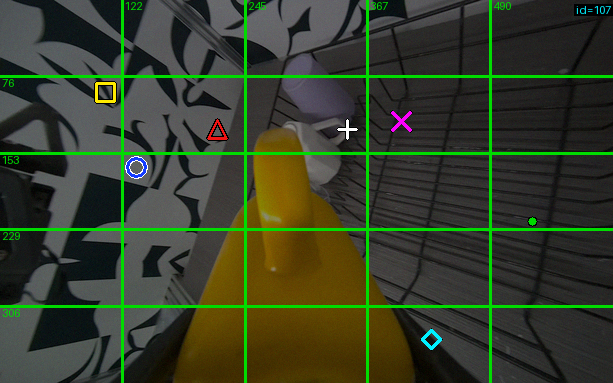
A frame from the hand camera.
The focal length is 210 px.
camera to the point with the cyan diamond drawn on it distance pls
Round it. Around 8 cm.
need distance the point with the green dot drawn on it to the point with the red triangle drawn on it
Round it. Around 74 cm.
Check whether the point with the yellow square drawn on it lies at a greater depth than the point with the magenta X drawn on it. Yep.
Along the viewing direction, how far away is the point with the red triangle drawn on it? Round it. Around 71 cm.
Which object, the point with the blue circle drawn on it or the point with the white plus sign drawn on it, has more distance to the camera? The point with the blue circle drawn on it.
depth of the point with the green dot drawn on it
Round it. Around 25 cm.
